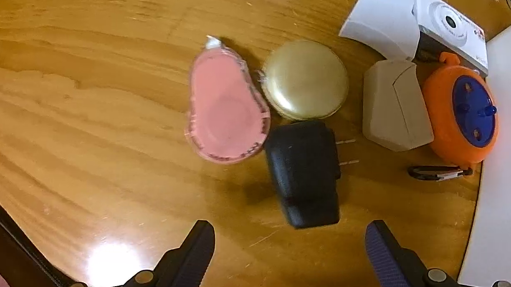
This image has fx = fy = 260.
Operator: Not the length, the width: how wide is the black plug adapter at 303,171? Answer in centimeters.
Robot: approximately 3.9 centimeters
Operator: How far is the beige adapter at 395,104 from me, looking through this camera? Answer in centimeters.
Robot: approximately 14.9 centimeters
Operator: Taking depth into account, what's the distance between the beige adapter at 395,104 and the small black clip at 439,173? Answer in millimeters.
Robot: approximately 56 millimeters
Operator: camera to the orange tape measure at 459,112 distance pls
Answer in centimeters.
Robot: approximately 14.6 centimeters
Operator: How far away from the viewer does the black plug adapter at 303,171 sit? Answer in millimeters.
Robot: approximately 137 millimeters
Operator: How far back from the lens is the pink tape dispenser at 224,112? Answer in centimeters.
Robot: approximately 14.0 centimeters
